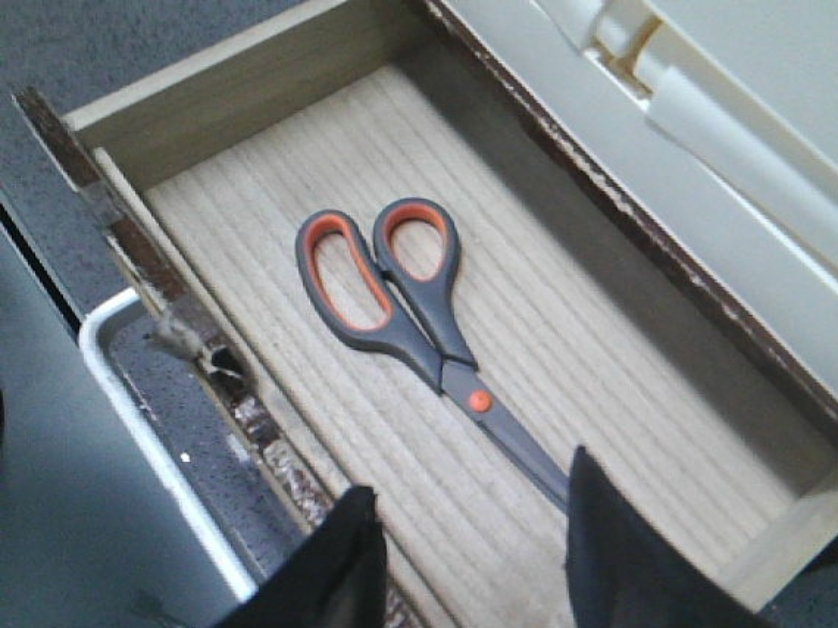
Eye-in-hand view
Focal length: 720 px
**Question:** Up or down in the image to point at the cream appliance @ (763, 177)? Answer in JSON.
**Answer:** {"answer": "up"}

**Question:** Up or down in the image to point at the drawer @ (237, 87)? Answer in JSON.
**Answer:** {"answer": "up"}

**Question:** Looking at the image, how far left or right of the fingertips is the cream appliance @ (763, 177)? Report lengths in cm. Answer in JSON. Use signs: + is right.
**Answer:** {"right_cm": 8.8}

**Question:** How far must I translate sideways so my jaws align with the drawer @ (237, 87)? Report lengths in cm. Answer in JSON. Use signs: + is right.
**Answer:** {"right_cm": -11.2}

